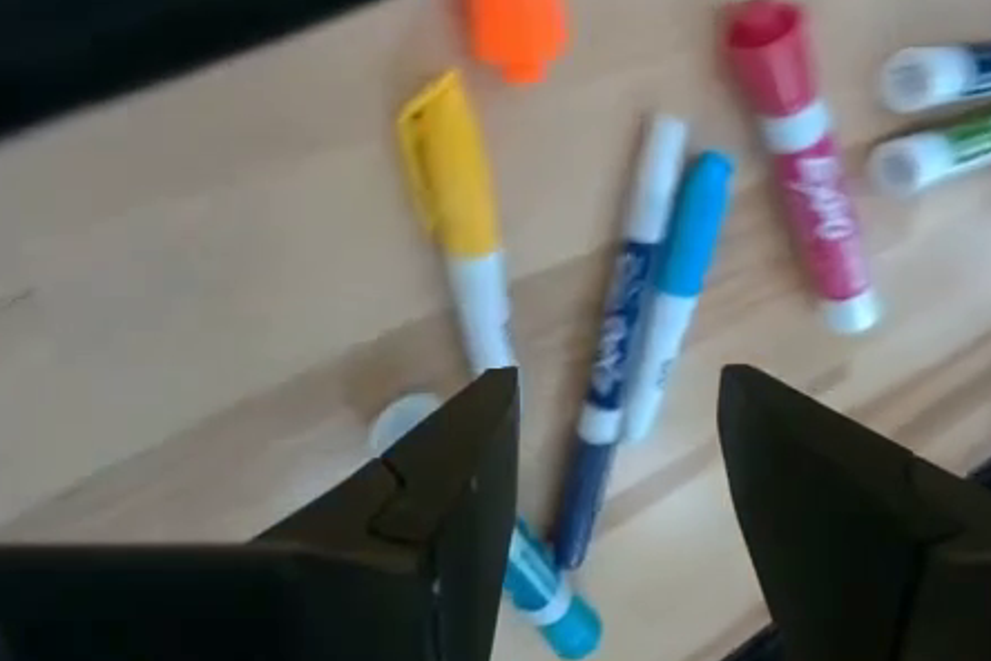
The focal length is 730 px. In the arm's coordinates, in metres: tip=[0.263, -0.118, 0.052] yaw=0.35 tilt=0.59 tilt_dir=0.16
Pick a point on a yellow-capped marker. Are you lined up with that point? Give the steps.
Yellow-capped marker: pixel (456, 204)
Where the gripper would land: (455, 265)
Offset right in the picture ≈ 0.000 m
Offset up in the picture ≈ 0.015 m
Picture right, in the arm's axes = (cos(yaw), sin(yaw)) = (cos(0.35), sin(0.35)) = (0.939, 0.343)
Picture up, in the arm's axes = (-sin(yaw), cos(yaw)) = (-0.343, 0.939)
Move = offset right * picture right + offset up * picture up = 0.000 * (0.939, 0.343) + 0.015 * (-0.343, 0.939) = (-0.005, 0.014) m
Target = tip + move = (0.263, -0.118) + (-0.005, 0.014) = (0.258, -0.104) m
Length of the move = sqrt((-0.005)^2 + 0.014^2) = 0.015 m
Lined up (within 0.02 m)? 0.015 < 0.02, so yes
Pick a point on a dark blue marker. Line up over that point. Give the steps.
Dark blue marker: pixel (623, 347)
Where the gripper would land: (455, 265)
Offset right in the picture ≈ 0.046 m
Offset up in the picture ≈ -0.035 m
Picture right, in the arm's axes = (cos(yaw), sin(yaw)) = (cos(0.35), sin(0.35)) = (0.939, 0.343)
Picture up, in the arm's axes = (-sin(yaw), cos(yaw)) = (-0.343, 0.939)
Move = offset right * picture right + offset up * picture up = 0.046 * (0.939, 0.343) + (-0.035) * (-0.343, 0.939) = (0.055, -0.017) m
Target = tip + move = (0.263, -0.118) + (0.055, -0.017) = (0.318, -0.135) m
Length of the move = sqrt(0.055^2 + (-0.017)^2) = 0.058 m
Lined up already (within 0.02 m)? 0.058 >= 0.02, so no
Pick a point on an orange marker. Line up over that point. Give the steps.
Orange marker: pixel (514, 7)
Where the gripper would land: (455, 265)
Offset right in the picture ≈ 0.012 m
Offset up in the picture ≈ 0.052 m
Picture right, in the arm's axes = (cos(yaw), sin(yaw)) = (cos(0.35), sin(0.35)) = (0.939, 0.343)
Picture up, in the arm's axes = (-sin(yaw), cos(yaw)) = (-0.343, 0.939)
Move = offset right * picture right + offset up * picture up = 0.012 * (0.939, 0.343) + 0.052 * (-0.343, 0.939) = (-0.007, 0.053) m
Target = tip + move = (0.263, -0.118) + (-0.007, 0.053) = (0.256, -0.065) m
Length of the move = sqrt((-0.007)^2 + 0.053^2) = 0.053 m
Lined up already (within 0.02 m)? 0.053 >= 0.02, so no
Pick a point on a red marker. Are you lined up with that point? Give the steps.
Red marker: pixel (802, 170)
Where the gripper would land: (455, 265)
Offset right in the picture ≈ 0.097 m
Offset up in the picture ≈ 0.007 m
Picture right, in the arm's axes = (cos(yaw), sin(yaw)) = (cos(0.35), sin(0.35)) = (0.939, 0.343)
Picture up, in the arm's axes = (-sin(yaw), cos(yaw)) = (-0.343, 0.939)
Move = offset right * picture right + offset up * picture up = 0.097 * (0.939, 0.343) + 0.007 * (-0.343, 0.939) = (0.089, 0.040) m
Target = tip + move = (0.263, -0.118) + (0.089, 0.040) = (0.352, -0.078) m
Length of the move = sqrt(0.089^2 + 0.040^2) = 0.098 m
Lined up (within 0.02 m)? 0.098 >= 0.02, so no
